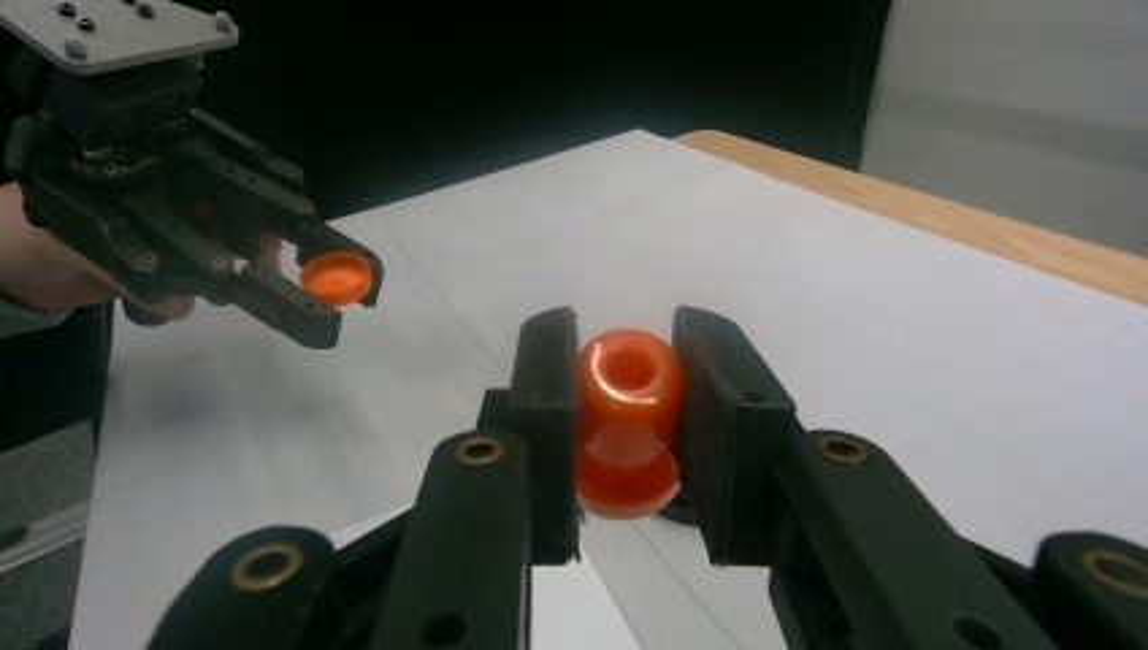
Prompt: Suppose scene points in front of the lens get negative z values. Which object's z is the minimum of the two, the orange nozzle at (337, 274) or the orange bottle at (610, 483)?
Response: the orange nozzle

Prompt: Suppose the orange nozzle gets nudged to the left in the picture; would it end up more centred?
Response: no

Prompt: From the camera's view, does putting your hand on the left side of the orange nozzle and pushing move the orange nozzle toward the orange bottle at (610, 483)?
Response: yes

